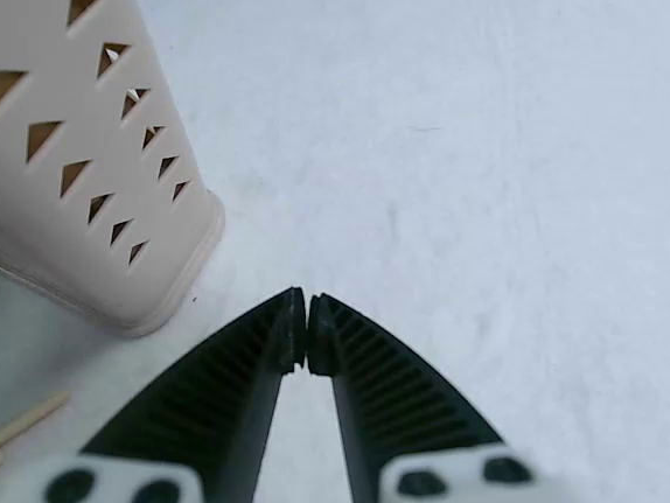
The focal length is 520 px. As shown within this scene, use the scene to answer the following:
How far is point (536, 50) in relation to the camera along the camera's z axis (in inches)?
11.15

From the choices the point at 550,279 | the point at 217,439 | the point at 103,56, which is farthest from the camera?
the point at 550,279

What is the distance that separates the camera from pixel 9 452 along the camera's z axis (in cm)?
19.7

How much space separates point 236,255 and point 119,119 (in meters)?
0.10

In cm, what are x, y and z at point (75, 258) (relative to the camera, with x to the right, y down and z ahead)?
(-7.1, 0.2, 14.6)

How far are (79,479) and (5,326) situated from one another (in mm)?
176

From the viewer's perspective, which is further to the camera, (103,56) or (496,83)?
(496,83)

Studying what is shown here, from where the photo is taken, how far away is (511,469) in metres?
0.08

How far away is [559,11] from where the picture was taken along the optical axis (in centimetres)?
29.7

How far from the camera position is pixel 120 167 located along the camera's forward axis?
14.5cm

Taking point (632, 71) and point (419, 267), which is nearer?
point (419, 267)

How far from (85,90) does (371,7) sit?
21.7 cm

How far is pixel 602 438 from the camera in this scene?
0.20 metres

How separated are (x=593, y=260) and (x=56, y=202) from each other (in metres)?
0.21

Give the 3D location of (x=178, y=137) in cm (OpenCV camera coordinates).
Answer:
(-5.2, -3.8, 17.3)

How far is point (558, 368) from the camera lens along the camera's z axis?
20.9 centimetres

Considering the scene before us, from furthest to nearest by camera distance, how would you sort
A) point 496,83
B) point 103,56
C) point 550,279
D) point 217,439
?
point 496,83 → point 550,279 → point 103,56 → point 217,439

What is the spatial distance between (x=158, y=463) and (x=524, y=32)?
29.1cm

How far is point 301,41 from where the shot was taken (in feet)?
0.94

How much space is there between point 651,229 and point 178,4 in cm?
27.4

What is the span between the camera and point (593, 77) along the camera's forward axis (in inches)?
10.80

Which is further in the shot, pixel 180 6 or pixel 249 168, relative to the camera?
pixel 180 6

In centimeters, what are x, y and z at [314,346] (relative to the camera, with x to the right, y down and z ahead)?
(-0.5, 2.3, 13.0)
